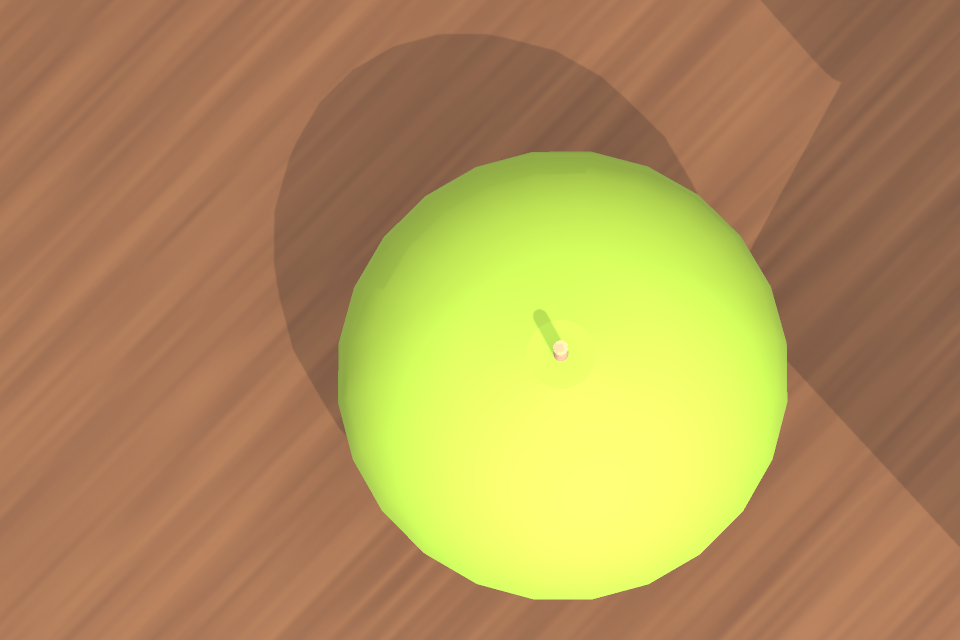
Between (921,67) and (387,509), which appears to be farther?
(921,67)

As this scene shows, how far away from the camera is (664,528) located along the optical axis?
0.509m

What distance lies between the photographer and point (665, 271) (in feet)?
1.655

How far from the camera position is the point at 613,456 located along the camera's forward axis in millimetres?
499

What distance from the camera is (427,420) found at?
1.654ft

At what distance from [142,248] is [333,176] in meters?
0.040

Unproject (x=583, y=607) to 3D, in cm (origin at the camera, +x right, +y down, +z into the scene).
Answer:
(2.0, 5.6, 56.8)

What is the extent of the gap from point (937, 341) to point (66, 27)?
183 millimetres

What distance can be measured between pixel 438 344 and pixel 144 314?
0.095 meters

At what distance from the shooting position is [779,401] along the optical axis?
1.712ft

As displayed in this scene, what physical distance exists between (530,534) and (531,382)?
1.09 inches

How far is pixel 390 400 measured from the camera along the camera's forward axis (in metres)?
0.509

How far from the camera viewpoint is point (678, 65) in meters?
0.580

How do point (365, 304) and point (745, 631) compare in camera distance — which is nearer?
point (365, 304)

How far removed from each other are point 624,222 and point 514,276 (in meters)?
0.022

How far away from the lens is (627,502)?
1.649ft

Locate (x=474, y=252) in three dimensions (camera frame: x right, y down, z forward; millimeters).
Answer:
(-1, -12, 506)

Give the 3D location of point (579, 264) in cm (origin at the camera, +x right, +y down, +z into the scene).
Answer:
(1.7, -1.0, 50.2)

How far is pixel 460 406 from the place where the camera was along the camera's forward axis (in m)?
0.501

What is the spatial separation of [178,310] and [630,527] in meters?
0.118
